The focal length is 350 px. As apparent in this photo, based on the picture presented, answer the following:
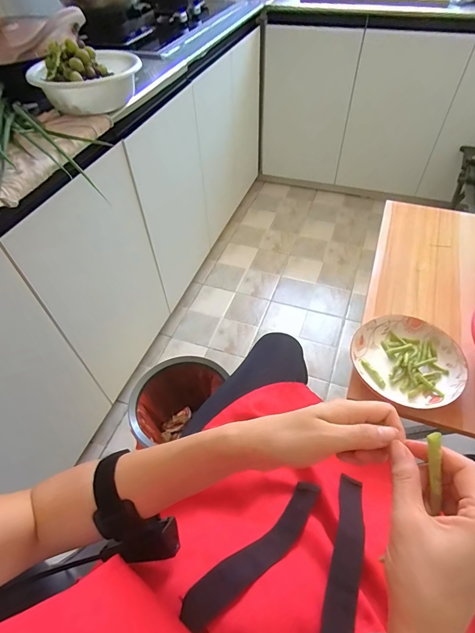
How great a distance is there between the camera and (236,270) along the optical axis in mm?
1559

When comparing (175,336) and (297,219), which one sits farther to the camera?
(297,219)

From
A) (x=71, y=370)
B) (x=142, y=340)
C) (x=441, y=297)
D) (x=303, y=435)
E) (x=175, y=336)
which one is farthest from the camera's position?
(x=175, y=336)

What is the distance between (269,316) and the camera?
1.371 metres

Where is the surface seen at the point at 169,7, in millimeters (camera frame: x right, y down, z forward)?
(-316, -1432, 1741)

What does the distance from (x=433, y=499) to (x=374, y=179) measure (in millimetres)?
1959

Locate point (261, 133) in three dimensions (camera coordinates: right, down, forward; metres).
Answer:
(0.131, -0.989, 1.983)

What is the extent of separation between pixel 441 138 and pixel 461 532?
1.952 metres

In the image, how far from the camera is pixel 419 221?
2.832ft

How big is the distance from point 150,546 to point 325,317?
45.75 inches

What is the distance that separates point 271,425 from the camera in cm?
25.4

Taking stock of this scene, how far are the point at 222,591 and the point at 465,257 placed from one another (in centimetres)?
79.3

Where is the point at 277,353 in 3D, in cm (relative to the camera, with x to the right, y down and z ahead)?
(7.8, 7.3, 67.5)

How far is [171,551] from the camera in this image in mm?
313

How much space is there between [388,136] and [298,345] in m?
1.575

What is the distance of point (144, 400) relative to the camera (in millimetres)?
874

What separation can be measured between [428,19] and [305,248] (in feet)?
3.370

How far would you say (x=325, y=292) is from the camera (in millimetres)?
1459

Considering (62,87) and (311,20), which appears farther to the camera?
(311,20)

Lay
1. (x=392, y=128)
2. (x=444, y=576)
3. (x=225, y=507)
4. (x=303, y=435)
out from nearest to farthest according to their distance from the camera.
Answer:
(x=444, y=576)
(x=303, y=435)
(x=225, y=507)
(x=392, y=128)

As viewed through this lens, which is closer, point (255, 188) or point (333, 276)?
point (333, 276)

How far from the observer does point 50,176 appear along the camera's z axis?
68.5 centimetres

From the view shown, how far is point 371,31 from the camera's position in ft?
5.174
